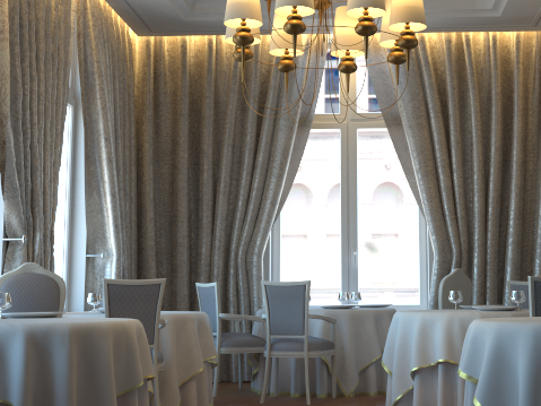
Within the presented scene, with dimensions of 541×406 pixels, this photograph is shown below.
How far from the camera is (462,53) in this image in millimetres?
11871

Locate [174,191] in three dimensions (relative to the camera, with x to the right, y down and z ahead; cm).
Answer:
(-112, -14, 1184)

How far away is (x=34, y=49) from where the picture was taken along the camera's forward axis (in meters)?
8.51

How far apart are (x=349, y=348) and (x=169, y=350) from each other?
7.14ft

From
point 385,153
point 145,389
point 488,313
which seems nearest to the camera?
point 145,389

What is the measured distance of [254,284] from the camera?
37.8ft

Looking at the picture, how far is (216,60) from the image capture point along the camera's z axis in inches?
478

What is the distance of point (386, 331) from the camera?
1016 centimetres

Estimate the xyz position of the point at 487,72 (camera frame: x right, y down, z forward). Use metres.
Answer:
(2.61, -1.56, 11.83)

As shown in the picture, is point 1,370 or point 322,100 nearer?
point 1,370

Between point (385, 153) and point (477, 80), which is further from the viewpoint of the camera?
point (385, 153)

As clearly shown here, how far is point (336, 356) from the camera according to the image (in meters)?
9.65

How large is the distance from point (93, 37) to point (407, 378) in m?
4.71

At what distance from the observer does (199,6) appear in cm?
1126

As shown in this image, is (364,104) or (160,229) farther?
(364,104)

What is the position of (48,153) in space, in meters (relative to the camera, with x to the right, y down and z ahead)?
(-1.91, -0.43, 8.76)

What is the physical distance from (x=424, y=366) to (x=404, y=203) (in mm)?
10443

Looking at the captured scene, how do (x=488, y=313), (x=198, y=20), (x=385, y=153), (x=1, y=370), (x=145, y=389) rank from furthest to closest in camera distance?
(x=385, y=153)
(x=198, y=20)
(x=488, y=313)
(x=145, y=389)
(x=1, y=370)

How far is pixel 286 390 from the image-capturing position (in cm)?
1014

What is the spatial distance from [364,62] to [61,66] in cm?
1034

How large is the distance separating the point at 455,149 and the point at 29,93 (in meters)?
5.18

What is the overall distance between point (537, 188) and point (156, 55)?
191 inches

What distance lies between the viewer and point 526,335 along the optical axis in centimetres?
518
